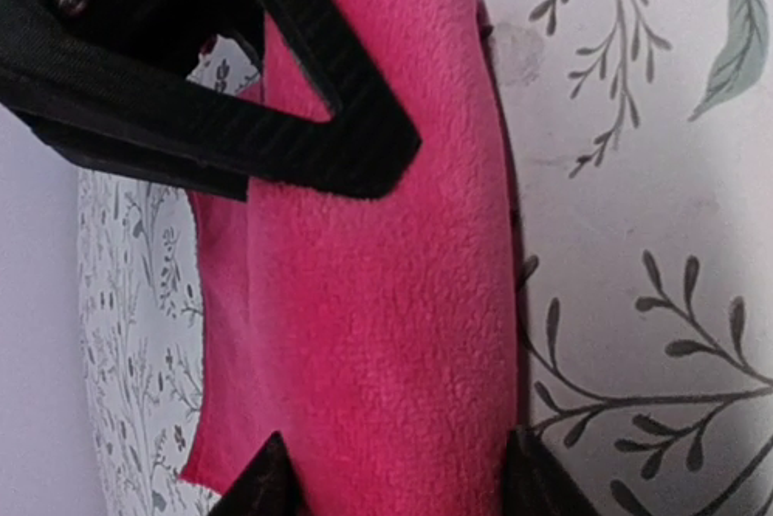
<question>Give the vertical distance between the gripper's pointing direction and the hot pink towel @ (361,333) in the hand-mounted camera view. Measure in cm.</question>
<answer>up 3.0</answer>
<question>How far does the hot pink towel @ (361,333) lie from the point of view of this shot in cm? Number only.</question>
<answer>8.3</answer>
